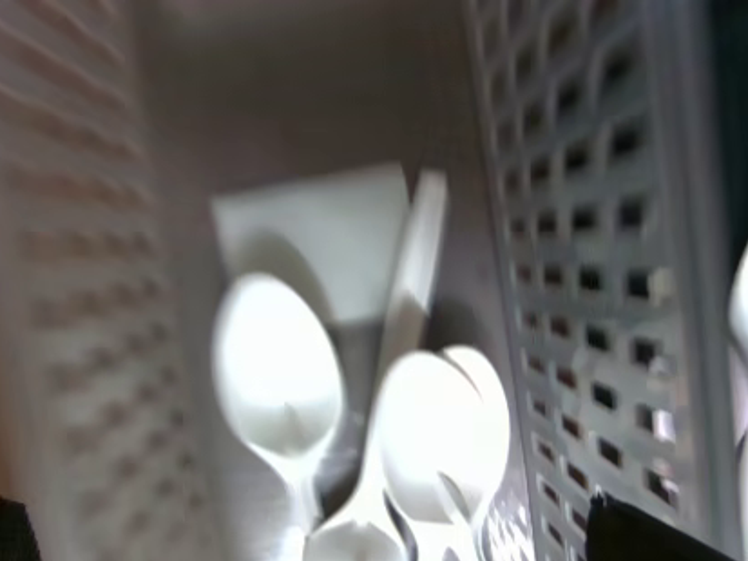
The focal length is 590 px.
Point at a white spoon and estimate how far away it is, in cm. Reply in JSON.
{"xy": [276, 364], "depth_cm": 19.3}
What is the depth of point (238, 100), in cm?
18.7
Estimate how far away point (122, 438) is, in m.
0.203
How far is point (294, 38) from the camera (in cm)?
18.4
